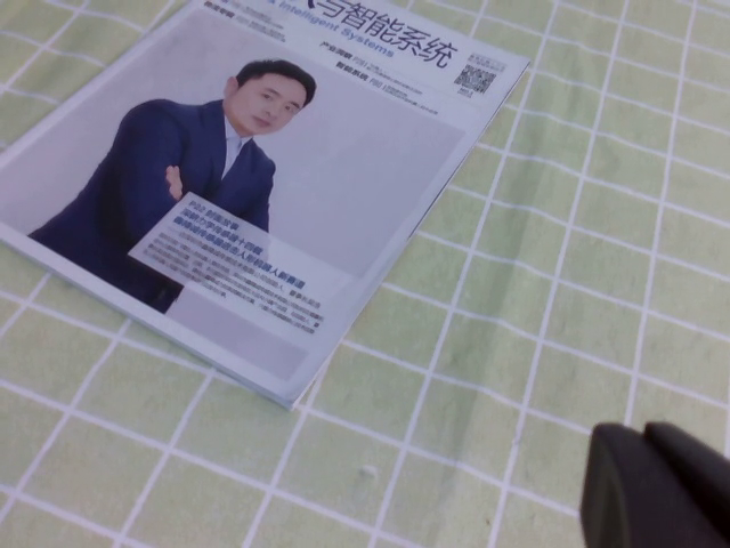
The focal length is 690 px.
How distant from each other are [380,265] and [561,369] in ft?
0.35

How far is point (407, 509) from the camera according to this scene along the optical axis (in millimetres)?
303

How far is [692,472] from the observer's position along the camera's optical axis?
96mm

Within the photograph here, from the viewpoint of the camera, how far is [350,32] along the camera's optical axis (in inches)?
18.41

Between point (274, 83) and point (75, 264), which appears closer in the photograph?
point (75, 264)

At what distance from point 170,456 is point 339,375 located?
0.09m

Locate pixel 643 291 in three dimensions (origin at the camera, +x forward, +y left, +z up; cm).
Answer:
(37.8, -15.2, -0.2)

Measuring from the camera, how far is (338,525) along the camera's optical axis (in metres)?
0.30

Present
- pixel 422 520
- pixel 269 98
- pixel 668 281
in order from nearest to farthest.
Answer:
pixel 422 520 → pixel 668 281 → pixel 269 98

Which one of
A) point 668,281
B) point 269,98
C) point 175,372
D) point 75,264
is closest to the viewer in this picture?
point 175,372

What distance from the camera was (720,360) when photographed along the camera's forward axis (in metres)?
0.36

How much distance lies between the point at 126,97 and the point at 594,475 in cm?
37.9

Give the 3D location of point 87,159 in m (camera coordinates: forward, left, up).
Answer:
(0.387, 0.153, 0.072)

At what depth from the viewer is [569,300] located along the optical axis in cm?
37.0

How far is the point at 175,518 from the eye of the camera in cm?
29.2

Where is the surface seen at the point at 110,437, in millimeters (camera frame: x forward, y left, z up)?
(307, 111, -66)

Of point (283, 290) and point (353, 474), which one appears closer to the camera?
point (353, 474)

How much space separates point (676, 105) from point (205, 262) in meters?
0.33

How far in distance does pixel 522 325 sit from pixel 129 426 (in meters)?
0.20

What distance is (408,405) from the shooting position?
0.33 m

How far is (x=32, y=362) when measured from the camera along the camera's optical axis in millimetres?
322

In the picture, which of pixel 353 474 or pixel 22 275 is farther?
pixel 22 275

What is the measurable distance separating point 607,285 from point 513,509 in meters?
0.14
